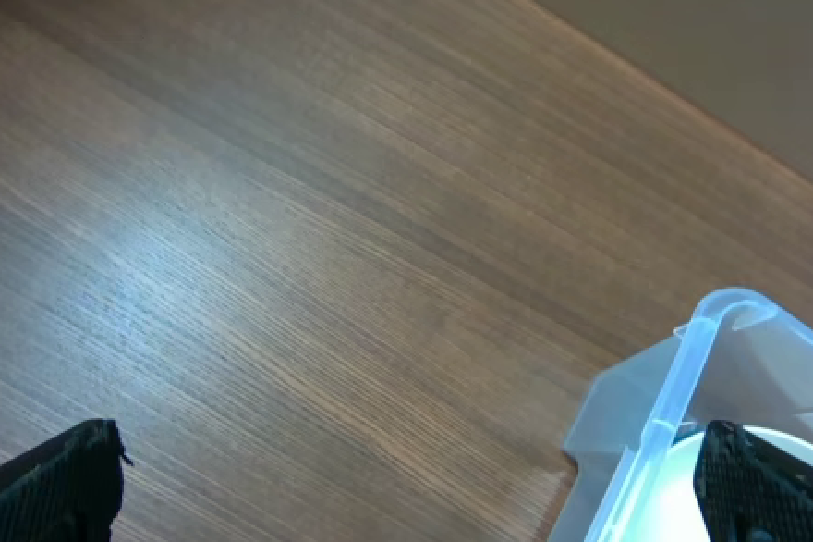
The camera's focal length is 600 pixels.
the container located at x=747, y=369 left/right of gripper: right
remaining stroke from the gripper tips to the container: 19 centimetres
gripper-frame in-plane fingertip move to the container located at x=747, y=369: right: 18 centimetres / down: 14 centimetres
